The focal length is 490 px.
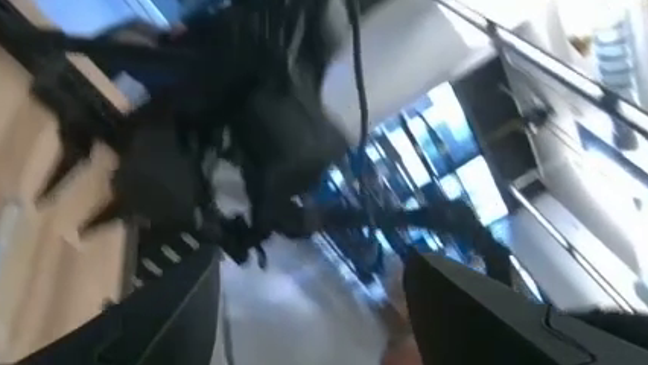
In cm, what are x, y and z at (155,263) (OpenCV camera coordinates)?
(-27.9, 13.5, 79.4)

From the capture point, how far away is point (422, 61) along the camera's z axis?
15.412 ft

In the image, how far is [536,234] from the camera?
4948 mm

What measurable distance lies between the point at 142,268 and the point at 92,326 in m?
0.788

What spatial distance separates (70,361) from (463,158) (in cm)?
521.4

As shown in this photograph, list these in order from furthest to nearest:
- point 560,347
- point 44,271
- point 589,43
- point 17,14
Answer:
point 589,43, point 17,14, point 44,271, point 560,347

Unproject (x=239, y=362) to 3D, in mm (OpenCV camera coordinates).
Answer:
(-430, 911, 2459)

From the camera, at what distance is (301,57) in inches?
13.56

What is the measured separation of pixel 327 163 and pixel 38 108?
0.426 metres

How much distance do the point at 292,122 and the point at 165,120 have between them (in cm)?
9.6

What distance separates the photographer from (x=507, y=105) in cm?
500.4

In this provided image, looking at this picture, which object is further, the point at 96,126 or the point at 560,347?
the point at 96,126

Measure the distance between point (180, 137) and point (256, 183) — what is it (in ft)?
0.220

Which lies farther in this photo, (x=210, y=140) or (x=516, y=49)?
(x=516, y=49)

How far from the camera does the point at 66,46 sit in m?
0.588

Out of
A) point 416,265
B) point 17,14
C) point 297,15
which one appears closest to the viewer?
point 416,265

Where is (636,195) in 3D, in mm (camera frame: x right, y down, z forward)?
(2299, 95, 3864)

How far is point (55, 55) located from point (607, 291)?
4.889m

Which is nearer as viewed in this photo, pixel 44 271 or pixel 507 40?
pixel 44 271

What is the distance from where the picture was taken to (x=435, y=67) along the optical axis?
473.6 centimetres

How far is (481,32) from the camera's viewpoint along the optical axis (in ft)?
12.480

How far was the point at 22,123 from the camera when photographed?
52.0 cm

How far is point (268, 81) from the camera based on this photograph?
33.5 cm
